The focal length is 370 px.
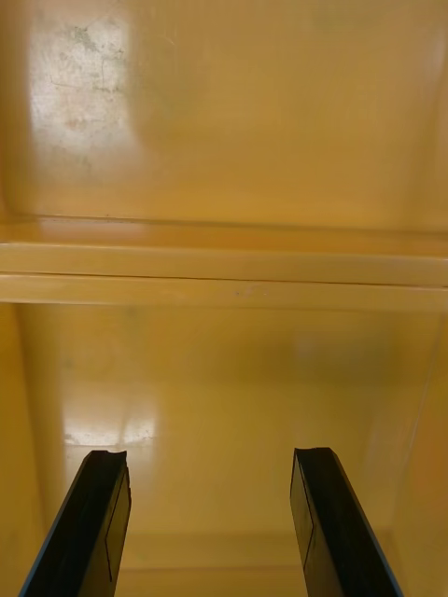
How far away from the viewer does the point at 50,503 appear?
297mm

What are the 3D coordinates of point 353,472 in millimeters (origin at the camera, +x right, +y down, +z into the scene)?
(115, 152, 302)

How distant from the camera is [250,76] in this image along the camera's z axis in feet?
0.699

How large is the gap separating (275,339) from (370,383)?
84 mm

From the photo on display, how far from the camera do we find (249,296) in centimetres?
18.5

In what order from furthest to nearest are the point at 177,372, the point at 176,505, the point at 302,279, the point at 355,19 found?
the point at 176,505, the point at 177,372, the point at 355,19, the point at 302,279

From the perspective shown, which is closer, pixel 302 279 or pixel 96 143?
pixel 302 279

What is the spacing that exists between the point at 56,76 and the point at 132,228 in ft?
0.313

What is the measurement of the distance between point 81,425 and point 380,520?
270 mm

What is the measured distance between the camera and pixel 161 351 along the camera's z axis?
0.856 ft

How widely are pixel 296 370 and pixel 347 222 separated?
0.366 ft

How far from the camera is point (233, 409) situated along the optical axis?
27.8cm

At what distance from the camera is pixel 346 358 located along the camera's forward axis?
269 mm

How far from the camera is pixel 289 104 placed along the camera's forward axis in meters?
0.218

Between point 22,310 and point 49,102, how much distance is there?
13.3 centimetres

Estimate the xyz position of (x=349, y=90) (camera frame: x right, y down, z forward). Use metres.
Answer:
(0.081, -0.119, 0.217)

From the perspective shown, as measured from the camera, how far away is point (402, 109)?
8.73 inches

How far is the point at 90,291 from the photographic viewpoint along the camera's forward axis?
0.180 meters

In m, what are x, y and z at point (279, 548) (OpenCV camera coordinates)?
(0.057, 0.230, 0.322)

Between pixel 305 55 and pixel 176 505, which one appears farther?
pixel 176 505

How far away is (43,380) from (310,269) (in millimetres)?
205

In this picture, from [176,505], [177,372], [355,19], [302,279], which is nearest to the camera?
[302,279]

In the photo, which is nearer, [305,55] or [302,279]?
[302,279]
